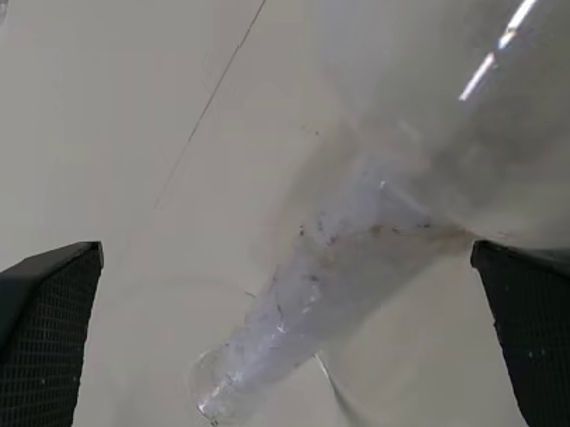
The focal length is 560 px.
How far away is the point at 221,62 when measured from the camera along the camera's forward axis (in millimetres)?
199

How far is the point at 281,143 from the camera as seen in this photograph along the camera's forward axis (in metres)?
0.176

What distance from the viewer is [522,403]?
0.089 m

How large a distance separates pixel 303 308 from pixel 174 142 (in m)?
0.135

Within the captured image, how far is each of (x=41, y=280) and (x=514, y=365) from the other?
0.238 feet

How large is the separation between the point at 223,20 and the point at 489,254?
0.453ft

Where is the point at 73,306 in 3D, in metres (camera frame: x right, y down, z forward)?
(-0.033, 0.015, 0.084)

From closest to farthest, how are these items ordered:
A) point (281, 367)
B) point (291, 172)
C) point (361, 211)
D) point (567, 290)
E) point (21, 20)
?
point (567, 290), point (361, 211), point (281, 367), point (291, 172), point (21, 20)

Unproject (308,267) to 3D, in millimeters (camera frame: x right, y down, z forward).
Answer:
(4, 11, 110)

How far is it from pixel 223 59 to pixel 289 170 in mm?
54

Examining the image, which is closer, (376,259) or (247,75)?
(376,259)

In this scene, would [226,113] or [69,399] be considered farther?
[226,113]

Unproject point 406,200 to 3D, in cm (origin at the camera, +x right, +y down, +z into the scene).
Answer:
(2.1, -0.2, 9.9)

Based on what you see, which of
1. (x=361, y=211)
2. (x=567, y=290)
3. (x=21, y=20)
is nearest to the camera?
(x=567, y=290)

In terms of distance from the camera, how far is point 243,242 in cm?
19.6

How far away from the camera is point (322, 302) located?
112mm

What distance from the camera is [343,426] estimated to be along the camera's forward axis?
0.525 feet

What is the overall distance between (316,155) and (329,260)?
0.200ft

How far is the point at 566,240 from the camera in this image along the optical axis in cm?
9.6

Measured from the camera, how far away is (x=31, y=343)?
0.219 ft

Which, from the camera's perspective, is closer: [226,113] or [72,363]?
[72,363]

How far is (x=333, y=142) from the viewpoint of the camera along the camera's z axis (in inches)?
6.03

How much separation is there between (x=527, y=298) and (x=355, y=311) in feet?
0.121
